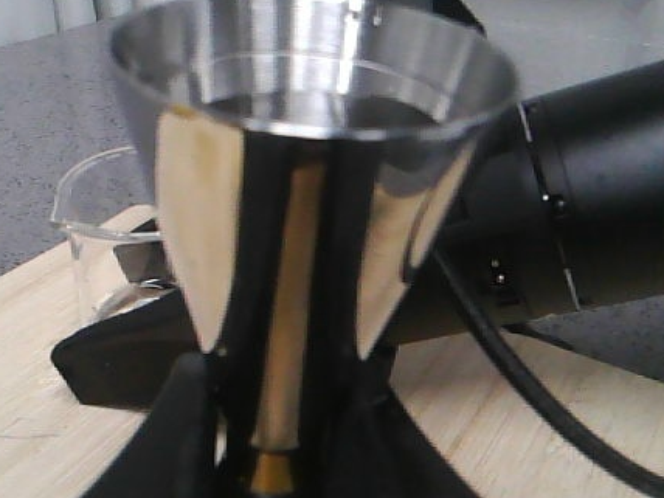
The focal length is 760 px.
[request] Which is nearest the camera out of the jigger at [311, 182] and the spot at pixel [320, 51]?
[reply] the jigger at [311, 182]
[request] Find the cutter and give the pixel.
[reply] not found
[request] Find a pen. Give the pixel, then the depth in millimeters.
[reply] can't see any pen
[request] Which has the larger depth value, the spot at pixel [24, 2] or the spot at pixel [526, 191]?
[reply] the spot at pixel [24, 2]
